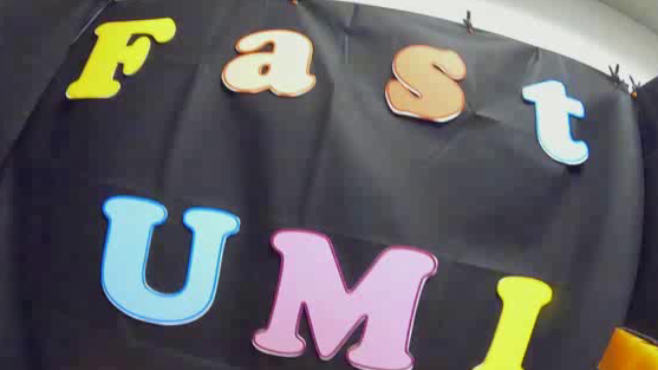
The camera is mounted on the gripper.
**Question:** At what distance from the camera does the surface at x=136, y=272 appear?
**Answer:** around 69.9 centimetres

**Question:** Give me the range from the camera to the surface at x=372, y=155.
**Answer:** around 77.5 centimetres

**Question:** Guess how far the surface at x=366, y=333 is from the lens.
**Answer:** around 68.9 centimetres

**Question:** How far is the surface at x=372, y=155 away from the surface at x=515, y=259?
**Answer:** around 40.4 centimetres

